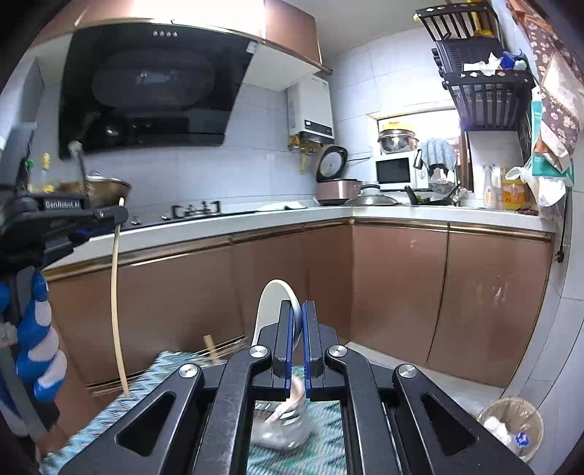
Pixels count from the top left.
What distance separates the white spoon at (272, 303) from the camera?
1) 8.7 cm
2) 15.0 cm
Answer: 2) 15.0 cm
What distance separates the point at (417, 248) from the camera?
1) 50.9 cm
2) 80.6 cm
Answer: 2) 80.6 cm
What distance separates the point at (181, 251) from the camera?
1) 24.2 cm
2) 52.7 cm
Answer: 2) 52.7 cm
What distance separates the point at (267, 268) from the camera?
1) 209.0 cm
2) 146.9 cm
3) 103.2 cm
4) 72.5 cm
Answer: 4) 72.5 cm
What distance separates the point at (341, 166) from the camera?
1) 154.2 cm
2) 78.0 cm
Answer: 1) 154.2 cm
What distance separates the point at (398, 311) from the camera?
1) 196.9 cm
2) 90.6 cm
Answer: 2) 90.6 cm
